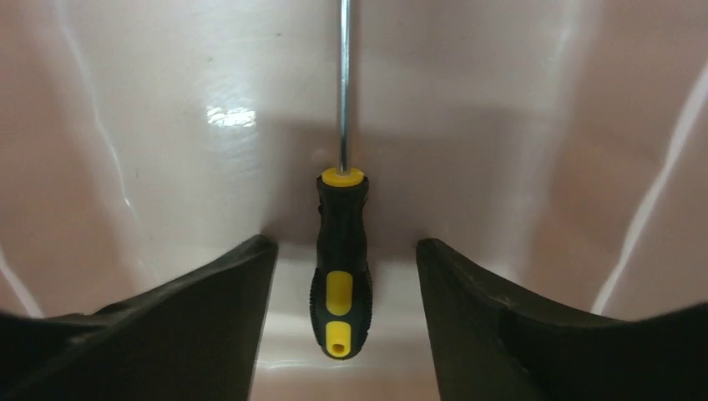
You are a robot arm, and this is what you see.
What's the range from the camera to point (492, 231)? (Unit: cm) 13.9 centimeters
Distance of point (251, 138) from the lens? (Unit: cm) 12.0 centimeters
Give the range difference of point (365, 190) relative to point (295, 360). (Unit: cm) -5.9 centimeters
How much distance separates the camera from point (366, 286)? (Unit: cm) 13.6 centimeters
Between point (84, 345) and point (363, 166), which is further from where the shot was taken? point (363, 166)
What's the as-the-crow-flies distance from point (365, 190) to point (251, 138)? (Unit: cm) 4.2 centimeters
